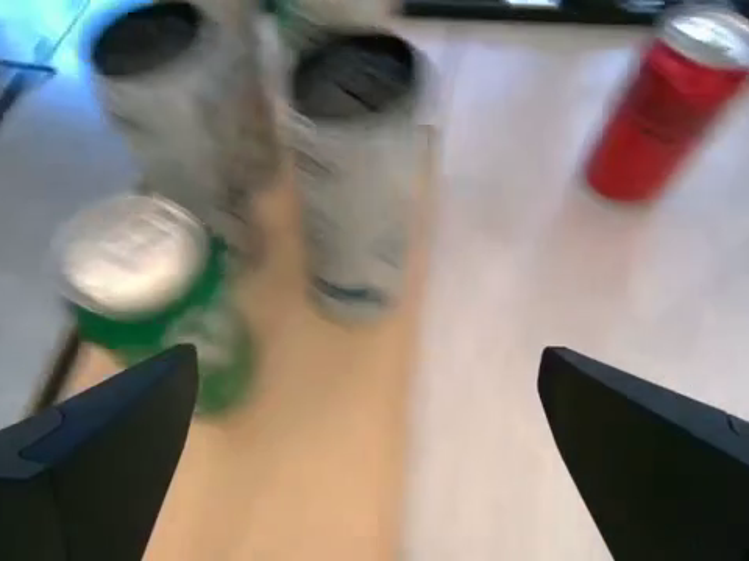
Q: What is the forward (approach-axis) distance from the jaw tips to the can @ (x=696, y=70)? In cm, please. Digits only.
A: 22.2
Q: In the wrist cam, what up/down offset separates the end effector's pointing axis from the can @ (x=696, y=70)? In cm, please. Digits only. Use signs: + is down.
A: -7.4
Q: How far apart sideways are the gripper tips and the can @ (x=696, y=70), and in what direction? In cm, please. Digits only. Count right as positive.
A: 21.7
